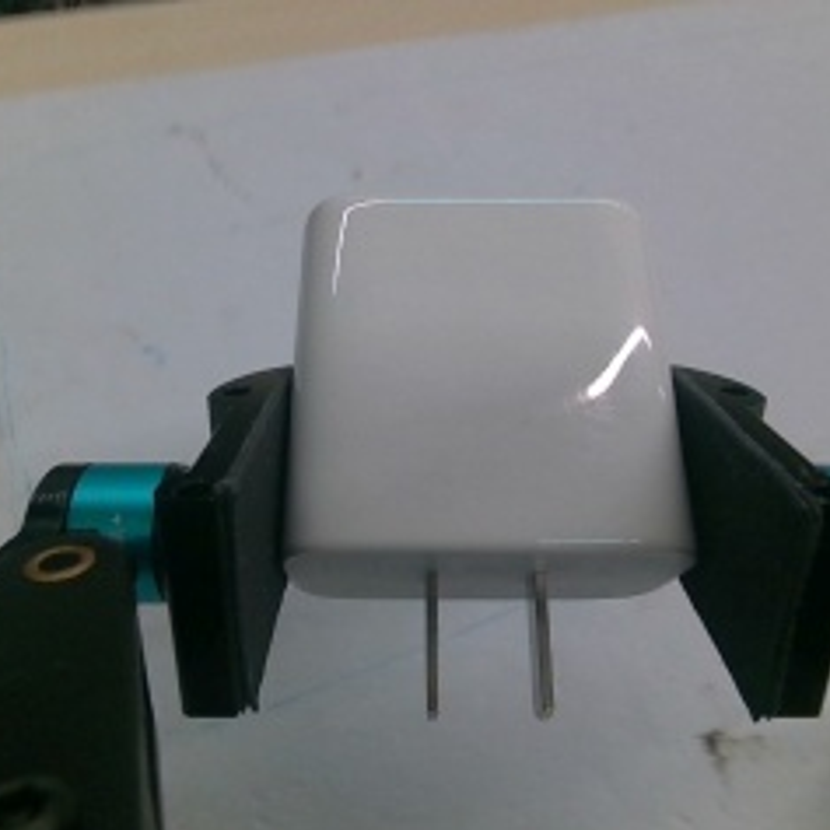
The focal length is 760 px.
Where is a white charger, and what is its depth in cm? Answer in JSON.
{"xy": [488, 457], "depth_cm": 9.3}
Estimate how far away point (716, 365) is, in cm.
20.6
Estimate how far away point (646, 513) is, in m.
0.091
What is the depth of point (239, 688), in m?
0.080
